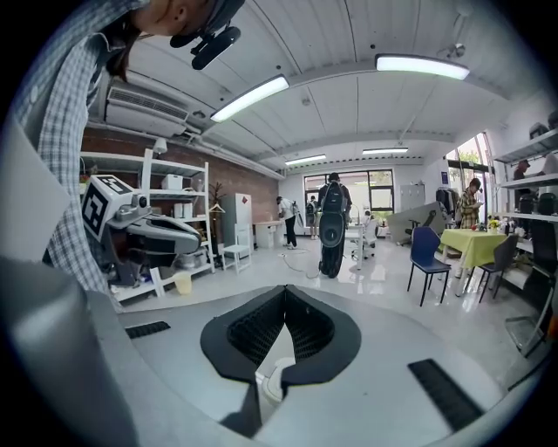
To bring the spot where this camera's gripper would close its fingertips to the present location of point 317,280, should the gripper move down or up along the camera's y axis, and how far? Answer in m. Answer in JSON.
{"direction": "down", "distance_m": 0.831}

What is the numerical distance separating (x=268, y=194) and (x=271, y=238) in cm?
183.7

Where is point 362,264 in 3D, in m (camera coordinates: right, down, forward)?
(1.509, 0.809, 2.301)

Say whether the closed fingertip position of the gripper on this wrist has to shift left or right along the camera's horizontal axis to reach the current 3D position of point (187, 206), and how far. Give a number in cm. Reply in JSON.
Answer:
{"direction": "left", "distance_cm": 160.8}

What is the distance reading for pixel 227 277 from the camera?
2.092 meters

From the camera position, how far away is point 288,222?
3.740 metres

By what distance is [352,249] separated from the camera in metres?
3.307

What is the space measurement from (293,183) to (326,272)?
4165 millimetres

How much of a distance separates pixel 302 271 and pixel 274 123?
2.987 m

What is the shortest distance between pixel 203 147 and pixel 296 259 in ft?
10.489

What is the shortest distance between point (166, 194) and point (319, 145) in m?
3.391

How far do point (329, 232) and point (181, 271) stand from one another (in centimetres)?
234.5

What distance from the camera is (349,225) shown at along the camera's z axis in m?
2.110

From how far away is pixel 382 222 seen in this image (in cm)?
432.9

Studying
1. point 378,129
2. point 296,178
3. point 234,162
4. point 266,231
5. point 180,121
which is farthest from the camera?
point 296,178

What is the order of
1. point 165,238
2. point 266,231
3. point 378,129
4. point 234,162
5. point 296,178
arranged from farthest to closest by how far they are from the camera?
point 296,178, point 266,231, point 234,162, point 378,129, point 165,238

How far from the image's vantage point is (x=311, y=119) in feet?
7.267

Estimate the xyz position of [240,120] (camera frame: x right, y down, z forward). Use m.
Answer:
(-0.878, -2.037, 2.139)

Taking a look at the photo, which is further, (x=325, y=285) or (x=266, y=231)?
(x=266, y=231)

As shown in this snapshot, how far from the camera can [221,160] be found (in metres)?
3.045

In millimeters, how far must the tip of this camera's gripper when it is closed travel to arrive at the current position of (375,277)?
2339

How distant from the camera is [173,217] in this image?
1871 millimetres

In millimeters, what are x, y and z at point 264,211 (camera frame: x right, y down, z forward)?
(-739, -430, 4788)

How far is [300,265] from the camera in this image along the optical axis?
2.557 m

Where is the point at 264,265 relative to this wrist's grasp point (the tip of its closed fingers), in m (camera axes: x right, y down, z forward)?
(-0.404, 0.812, 2.499)

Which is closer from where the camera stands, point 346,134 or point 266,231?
point 346,134
